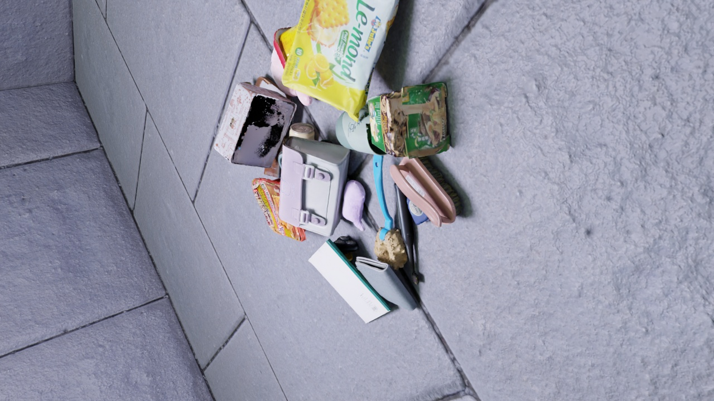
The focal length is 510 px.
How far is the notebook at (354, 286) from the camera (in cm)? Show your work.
Edges: (318, 249), (380, 317)
Real span ~ 21.3 cm
Span in the image = sqrt((380 - 318)**2 + (317 - 249)**2) = 92 px
Depth = focal length * real span / span in the image = 510 * 21.3 / 92 = 118.1 cm
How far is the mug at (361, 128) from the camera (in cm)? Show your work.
Edges: (365, 104), (383, 155)
Real span ~ 10.2 cm
Span in the image = sqrt((383 - 365)**2 + (155 - 104)**2) = 54 px
Depth = focal length * real span / span in the image = 510 * 10.2 / 54 = 96.3 cm
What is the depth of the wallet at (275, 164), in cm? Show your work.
Edges: (282, 141), (279, 178)
Real span ~ 9.3 cm
Span in the image = sqrt((282 - 279)**2 + (178 - 141)**2) = 37 px
Depth = focal length * real span / span in the image = 510 * 9.3 / 37 = 128.2 cm
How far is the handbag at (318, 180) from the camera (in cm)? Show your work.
Edges: (313, 140), (313, 232)
Real span ~ 20.6 cm
Span in the image = 232 - 140 = 92 px
Depth = focal length * real span / span in the image = 510 * 20.6 / 92 = 114.2 cm
